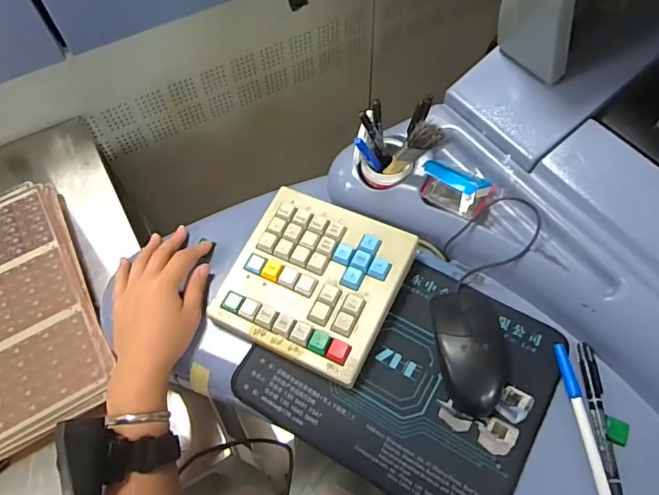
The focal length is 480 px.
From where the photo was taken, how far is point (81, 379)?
1.801 feet

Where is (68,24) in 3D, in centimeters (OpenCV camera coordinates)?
(-33.9, -28.9, 62.5)

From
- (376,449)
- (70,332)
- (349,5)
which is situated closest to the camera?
(376,449)

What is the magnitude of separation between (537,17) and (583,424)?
1.154ft

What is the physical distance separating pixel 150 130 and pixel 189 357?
1.889 feet

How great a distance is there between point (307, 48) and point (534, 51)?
1.880ft

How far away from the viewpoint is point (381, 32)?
1.01 meters

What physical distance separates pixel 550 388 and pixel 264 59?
753 millimetres

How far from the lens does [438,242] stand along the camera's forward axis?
49.6 centimetres

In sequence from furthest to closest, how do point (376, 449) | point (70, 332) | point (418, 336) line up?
point (70, 332)
point (418, 336)
point (376, 449)

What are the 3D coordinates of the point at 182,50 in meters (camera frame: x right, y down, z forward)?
(-0.246, -0.329, 0.809)

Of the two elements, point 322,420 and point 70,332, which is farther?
point 70,332

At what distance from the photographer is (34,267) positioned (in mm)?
627

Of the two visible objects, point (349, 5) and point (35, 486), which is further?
point (349, 5)

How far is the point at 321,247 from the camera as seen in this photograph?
48.1 centimetres

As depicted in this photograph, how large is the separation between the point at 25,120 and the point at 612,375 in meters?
0.87

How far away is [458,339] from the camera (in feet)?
1.40

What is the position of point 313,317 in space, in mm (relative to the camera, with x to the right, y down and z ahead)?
(-15, 66, 451)

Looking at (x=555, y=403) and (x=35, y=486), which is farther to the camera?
(x=35, y=486)

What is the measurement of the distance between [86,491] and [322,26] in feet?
2.75

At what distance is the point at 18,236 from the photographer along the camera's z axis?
25.64 inches

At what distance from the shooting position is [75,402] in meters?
0.54

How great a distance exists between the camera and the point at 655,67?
0.46 m
